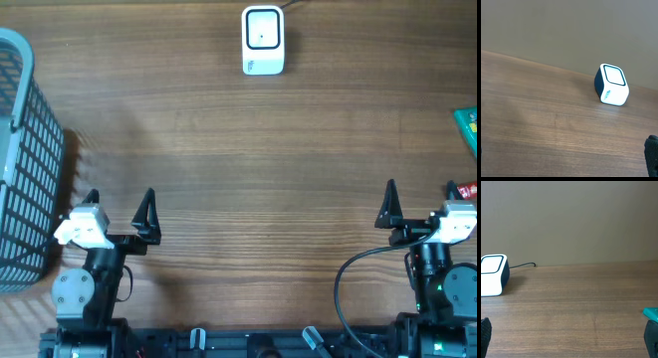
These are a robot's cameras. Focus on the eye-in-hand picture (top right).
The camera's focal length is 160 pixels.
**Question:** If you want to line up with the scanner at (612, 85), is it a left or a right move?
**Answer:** right

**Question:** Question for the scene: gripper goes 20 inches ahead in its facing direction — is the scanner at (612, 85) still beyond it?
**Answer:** No.

